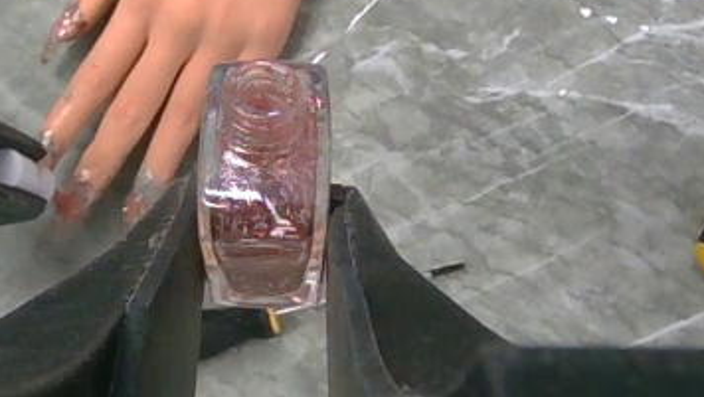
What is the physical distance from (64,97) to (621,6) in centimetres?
23.3

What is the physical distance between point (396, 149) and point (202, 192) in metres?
0.230

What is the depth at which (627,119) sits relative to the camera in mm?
348

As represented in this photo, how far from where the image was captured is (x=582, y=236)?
34.5cm

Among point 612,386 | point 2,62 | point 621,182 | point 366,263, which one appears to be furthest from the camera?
point 2,62

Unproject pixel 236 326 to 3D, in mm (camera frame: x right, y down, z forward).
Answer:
(-45, 49, 336)

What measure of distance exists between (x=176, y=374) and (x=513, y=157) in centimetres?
25.9

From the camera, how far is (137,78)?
34.3cm

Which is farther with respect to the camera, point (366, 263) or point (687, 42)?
point (687, 42)

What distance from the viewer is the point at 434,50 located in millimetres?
358

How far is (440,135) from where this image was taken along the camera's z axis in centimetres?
35.4

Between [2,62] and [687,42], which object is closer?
[687,42]

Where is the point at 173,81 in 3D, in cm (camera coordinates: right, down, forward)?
(-7.4, -4.8, 34.7)

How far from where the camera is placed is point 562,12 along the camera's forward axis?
355mm

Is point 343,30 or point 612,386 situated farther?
point 343,30

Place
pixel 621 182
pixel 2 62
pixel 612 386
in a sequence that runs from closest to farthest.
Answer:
pixel 612 386
pixel 621 182
pixel 2 62

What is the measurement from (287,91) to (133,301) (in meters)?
0.052

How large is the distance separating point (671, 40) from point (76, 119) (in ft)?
0.802

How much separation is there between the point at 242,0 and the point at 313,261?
22.5 centimetres

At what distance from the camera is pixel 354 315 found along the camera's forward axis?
0.297 ft

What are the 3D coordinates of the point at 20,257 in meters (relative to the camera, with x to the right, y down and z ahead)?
(-0.142, 0.025, 0.363)

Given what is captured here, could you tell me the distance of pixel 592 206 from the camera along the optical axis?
34.6cm

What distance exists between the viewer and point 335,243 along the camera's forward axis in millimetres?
117
